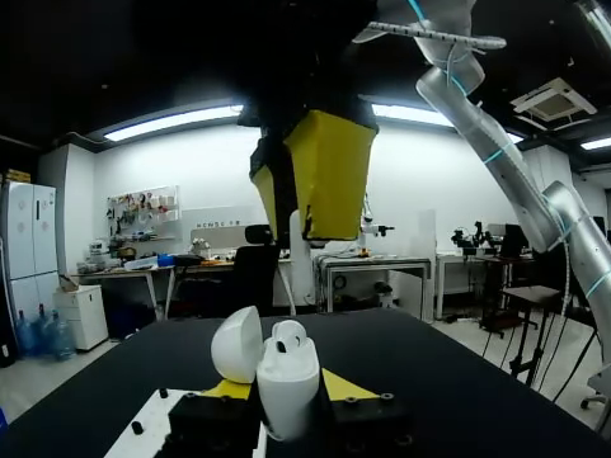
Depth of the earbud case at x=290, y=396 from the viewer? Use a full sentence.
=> The earbud case at x=290, y=396 has a depth from the camera of 0.088m.
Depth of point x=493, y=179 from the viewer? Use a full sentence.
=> Point x=493, y=179 has a depth from the camera of 3.291m.
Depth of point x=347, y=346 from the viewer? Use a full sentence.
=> Point x=347, y=346 has a depth from the camera of 0.452m.
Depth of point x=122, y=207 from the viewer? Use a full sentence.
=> Point x=122, y=207 has a depth from the camera of 3.019m.
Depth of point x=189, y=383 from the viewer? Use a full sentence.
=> Point x=189, y=383 has a depth from the camera of 0.312m.
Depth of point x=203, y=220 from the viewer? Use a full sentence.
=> Point x=203, y=220 has a depth from the camera of 3.059m.
